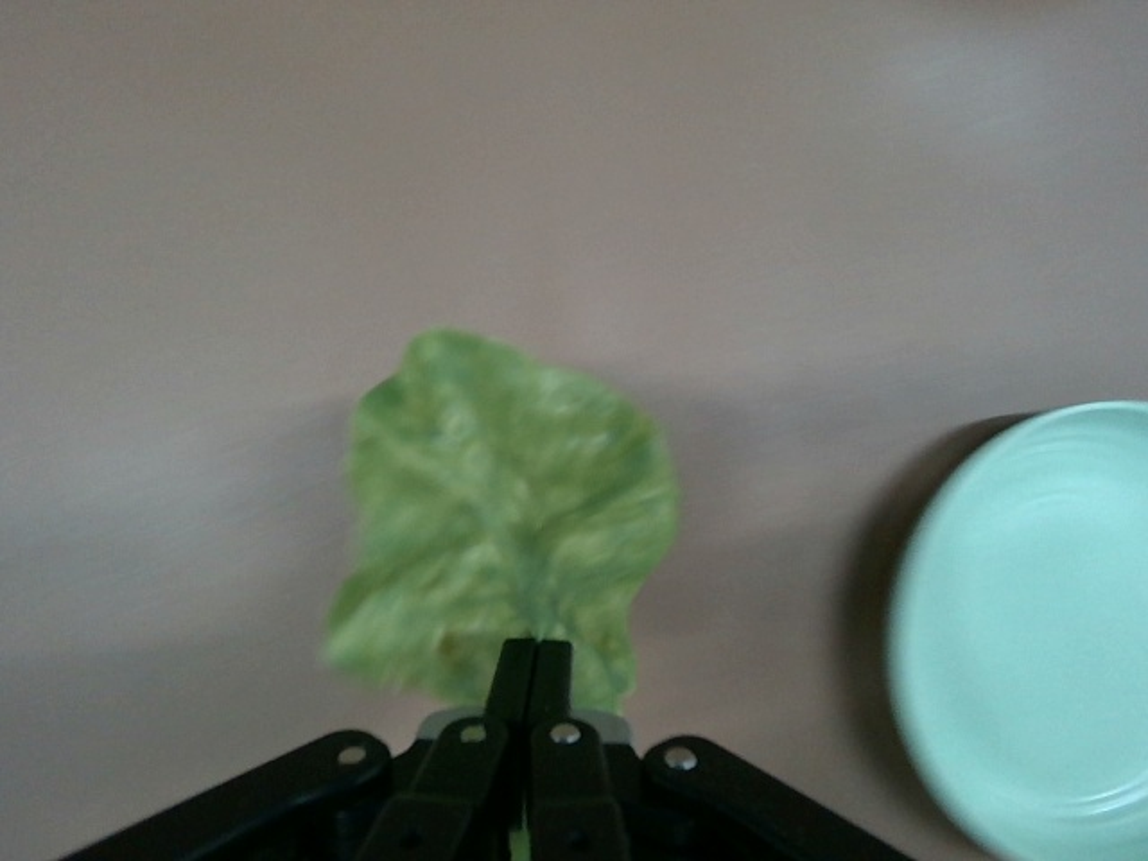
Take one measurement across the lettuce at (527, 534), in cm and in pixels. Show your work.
Physical size ~ 7.2 cm
Edge pixels: (352, 489), (651, 567)
Apparent size = sqrt((651 - 352)**2 + (567 - 489)**2) = 309 px
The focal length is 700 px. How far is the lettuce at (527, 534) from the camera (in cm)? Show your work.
Distance from the camera = focal length * physical size / apparent size = 700 * 7.2 / 309 = 16.3 cm
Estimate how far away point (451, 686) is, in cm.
15.9
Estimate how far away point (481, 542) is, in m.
0.159
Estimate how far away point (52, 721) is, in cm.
25.1
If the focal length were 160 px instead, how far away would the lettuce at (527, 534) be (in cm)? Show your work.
Distance from the camera = focal length * physical size / apparent size = 160 * 7.2 / 309 = 3.7 cm
